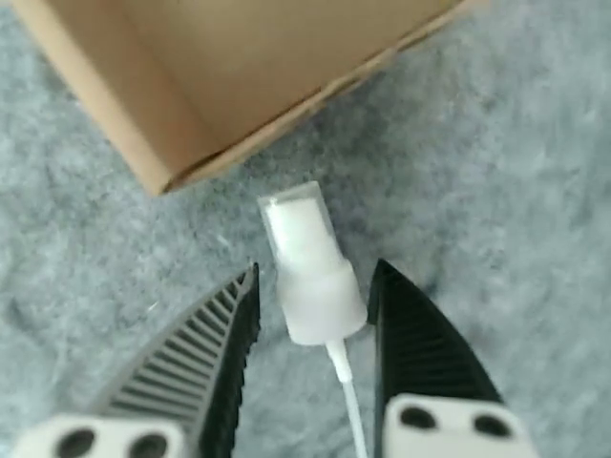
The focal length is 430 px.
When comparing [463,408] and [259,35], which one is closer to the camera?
[463,408]

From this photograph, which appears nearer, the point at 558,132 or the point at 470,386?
the point at 470,386

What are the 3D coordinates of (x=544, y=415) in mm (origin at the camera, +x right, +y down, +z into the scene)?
(75, 58, 136)

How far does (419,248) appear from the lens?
4.98 inches

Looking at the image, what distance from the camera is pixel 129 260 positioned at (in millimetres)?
127

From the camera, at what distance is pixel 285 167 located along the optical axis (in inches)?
4.78

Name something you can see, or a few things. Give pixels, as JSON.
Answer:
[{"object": "box", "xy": [123, 115]}]

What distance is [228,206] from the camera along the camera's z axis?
0.124m

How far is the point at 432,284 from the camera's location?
0.423 ft

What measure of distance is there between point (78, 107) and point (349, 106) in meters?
0.074

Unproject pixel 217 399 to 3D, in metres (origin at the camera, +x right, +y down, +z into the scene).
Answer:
(-0.018, 0.034, 0.088)

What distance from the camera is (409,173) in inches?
4.78

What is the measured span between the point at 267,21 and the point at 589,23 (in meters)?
0.083

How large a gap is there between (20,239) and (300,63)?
3.74 inches

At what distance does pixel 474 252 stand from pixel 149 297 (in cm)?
9.8

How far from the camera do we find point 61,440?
0.233 ft

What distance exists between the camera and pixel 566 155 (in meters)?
0.117
